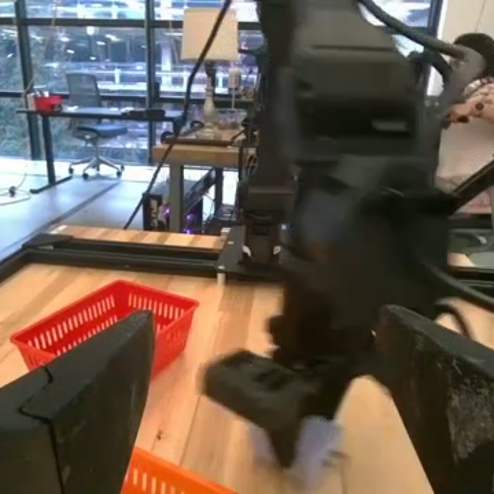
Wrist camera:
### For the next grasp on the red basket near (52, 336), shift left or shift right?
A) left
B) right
A

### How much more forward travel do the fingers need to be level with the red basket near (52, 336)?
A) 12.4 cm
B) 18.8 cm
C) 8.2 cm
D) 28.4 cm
D

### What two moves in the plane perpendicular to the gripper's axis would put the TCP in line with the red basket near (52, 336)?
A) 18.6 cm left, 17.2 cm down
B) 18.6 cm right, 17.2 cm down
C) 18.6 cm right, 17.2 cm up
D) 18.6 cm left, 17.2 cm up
A

